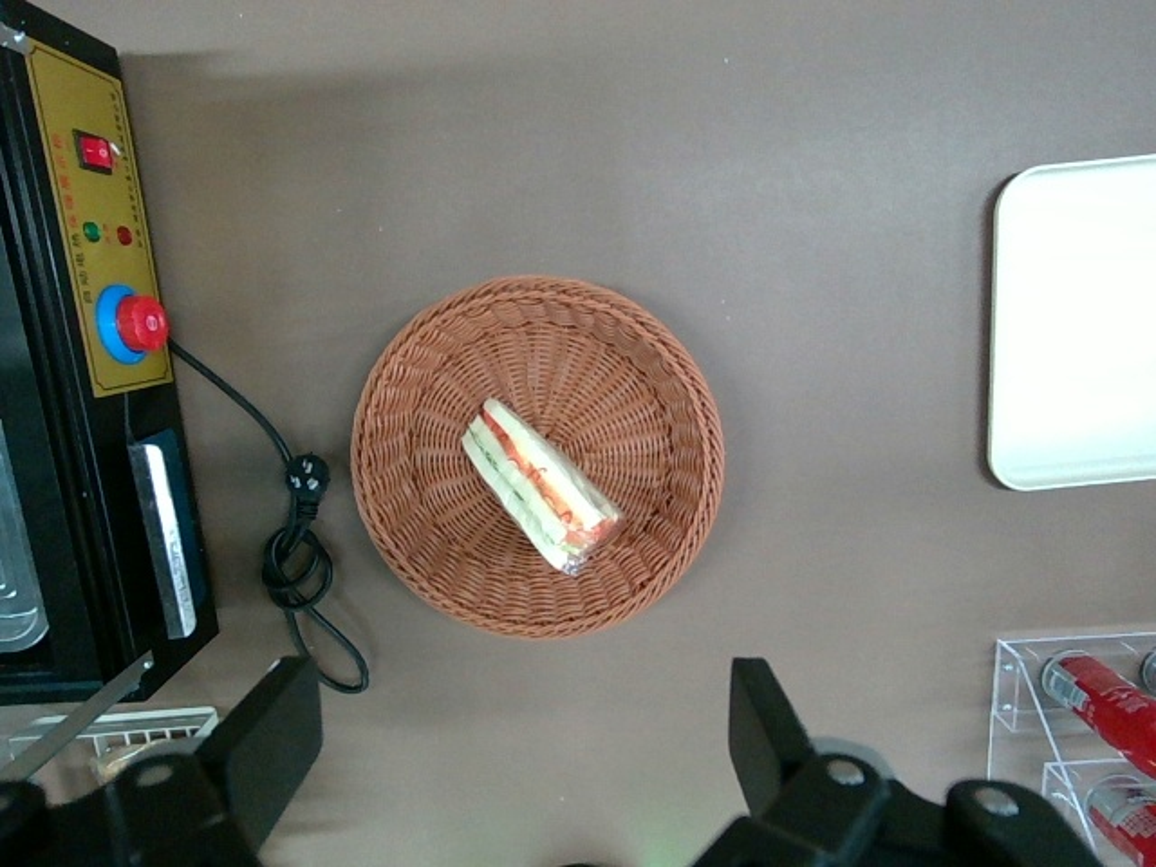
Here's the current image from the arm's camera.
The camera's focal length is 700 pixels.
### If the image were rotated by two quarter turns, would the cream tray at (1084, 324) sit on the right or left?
Left

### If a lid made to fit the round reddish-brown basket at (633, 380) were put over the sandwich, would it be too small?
No

